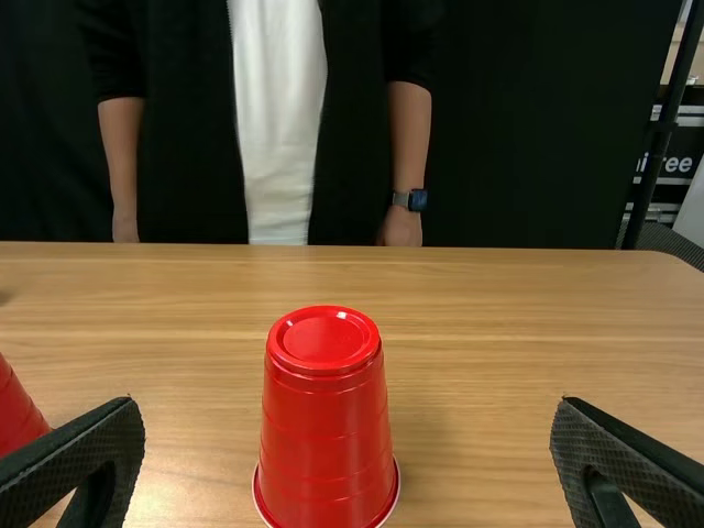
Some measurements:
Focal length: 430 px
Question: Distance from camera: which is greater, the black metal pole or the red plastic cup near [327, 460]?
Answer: the black metal pole

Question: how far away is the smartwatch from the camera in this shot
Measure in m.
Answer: ~0.681 m

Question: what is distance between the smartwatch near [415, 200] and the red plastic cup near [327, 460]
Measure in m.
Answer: ~0.517 m

